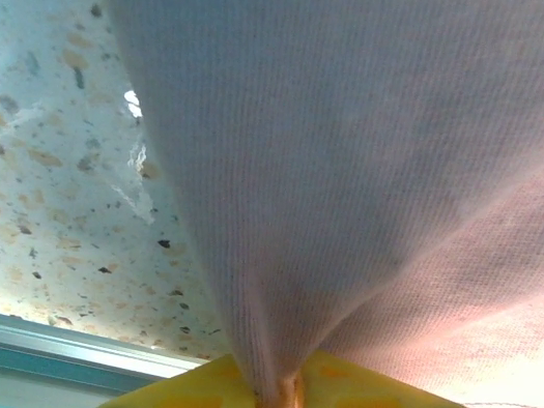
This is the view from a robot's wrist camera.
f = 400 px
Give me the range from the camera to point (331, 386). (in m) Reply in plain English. The camera is separated from point (331, 386) by 0.070 m.
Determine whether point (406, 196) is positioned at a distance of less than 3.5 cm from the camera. No.
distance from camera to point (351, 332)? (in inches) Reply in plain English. In camera coordinates, point (351, 332) has a depth of 3.4 in.
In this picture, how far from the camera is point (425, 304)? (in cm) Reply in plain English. Point (425, 304) sits 7.9 cm from the camera.
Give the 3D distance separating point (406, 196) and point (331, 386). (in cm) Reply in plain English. The distance of point (406, 196) from point (331, 386) is about 3.6 cm.
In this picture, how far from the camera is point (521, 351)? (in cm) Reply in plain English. Point (521, 351) is at a depth of 9.2 cm.
